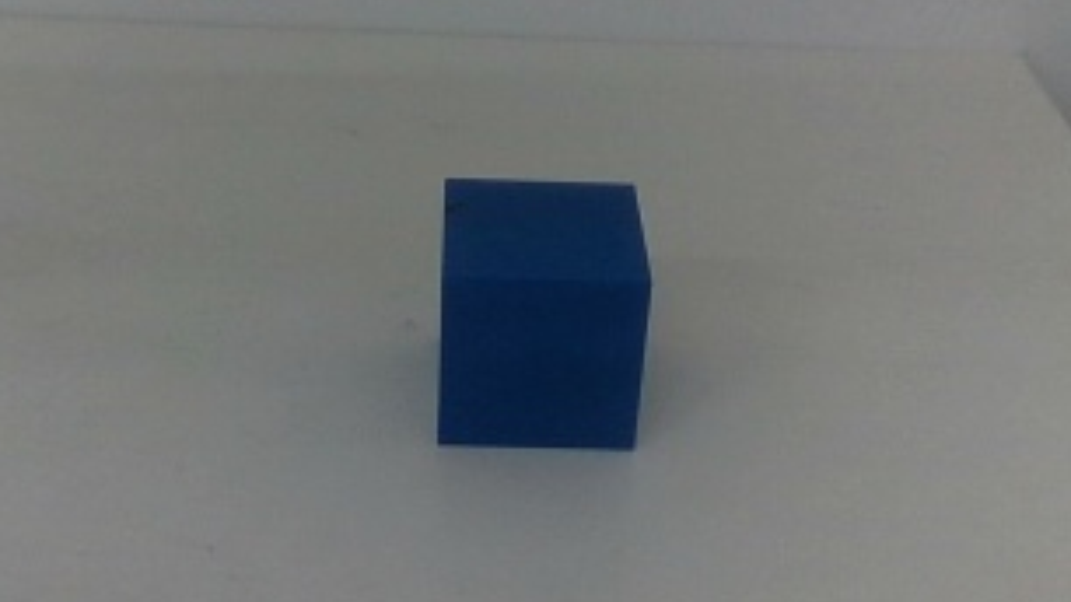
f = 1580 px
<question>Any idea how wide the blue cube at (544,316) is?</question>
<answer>~5.0 centimeters</answer>
